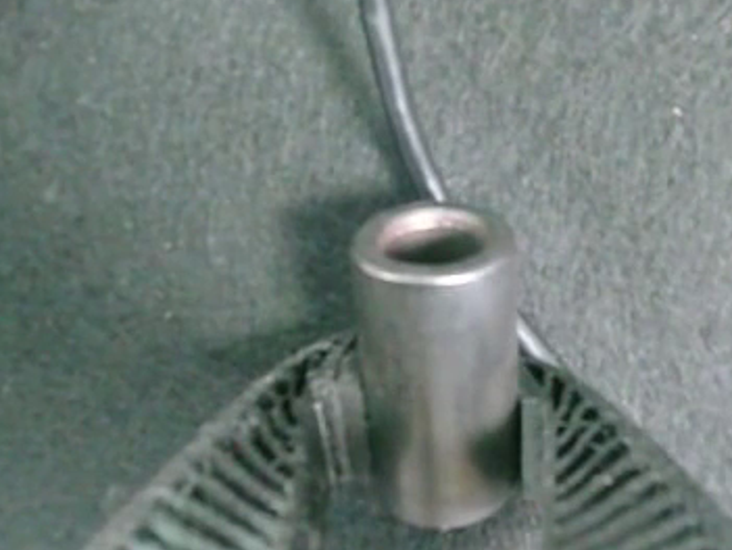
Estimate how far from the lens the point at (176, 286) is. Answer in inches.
Roughly 5.5 in.
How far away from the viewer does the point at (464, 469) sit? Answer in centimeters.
Roughly 11.6 cm.
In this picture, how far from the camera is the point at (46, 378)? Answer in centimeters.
Roughly 14.4 cm.
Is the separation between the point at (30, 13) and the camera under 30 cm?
Yes.
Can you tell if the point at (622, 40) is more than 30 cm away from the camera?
No.
